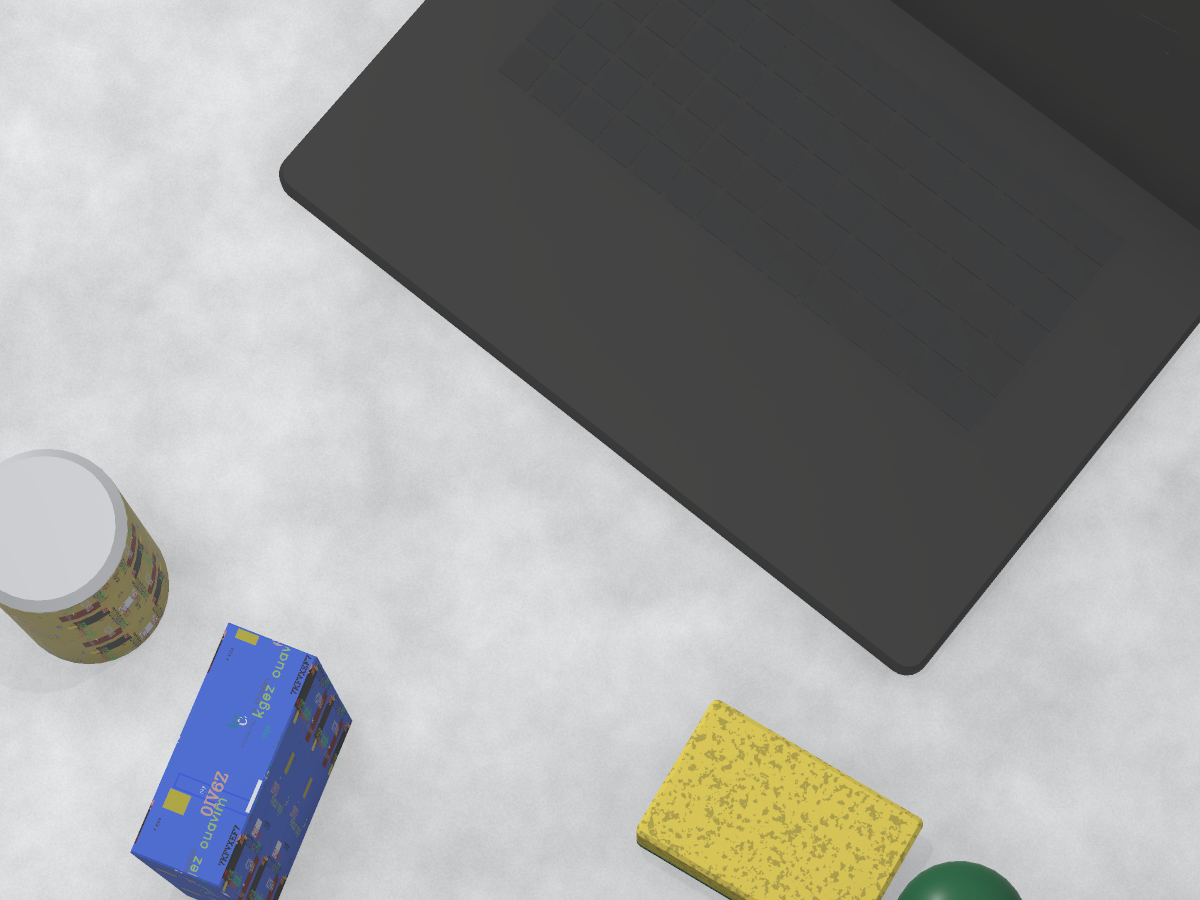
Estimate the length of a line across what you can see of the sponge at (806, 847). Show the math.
Actual span ≈ 10.0 cm
Edges: (672, 769), (884, 893)
Apparent span = √((884 − 672)² + (893 − 769)²) = 246 px
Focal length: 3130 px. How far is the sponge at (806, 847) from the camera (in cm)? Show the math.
Distance = focal length × actual span ÷ apparent span = 3130 × 10.0 ÷ 246 = 127.2 cm
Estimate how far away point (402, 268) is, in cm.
136.7
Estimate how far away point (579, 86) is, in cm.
138.7
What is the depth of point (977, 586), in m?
1.330
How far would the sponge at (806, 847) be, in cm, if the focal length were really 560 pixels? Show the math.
Distance = focal length × actual span ÷ apparent span = 560 × 10.0 ÷ 246 = 22.8 cm
